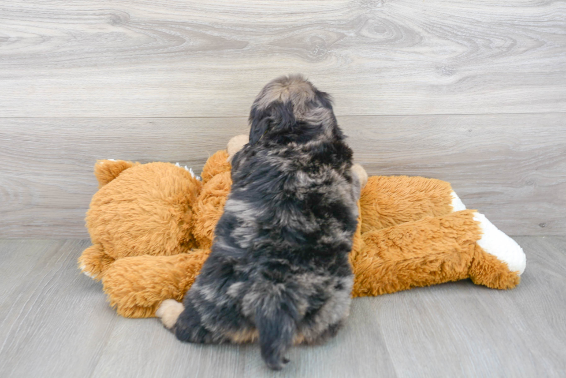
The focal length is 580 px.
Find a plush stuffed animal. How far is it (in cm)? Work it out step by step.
Location: (189, 208)
Opposite edges: (89, 229), (522, 250)
Size in the image = √((522 - 89)² + (250 - 229)²) = 434 px
Real size ≈ 55.0 cm
Depth = focal length · real size / size in the image = 580 · 55.0 / 434 = 73.5 cm
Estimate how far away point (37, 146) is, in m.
0.85
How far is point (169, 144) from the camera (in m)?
0.85
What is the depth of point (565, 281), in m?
0.77
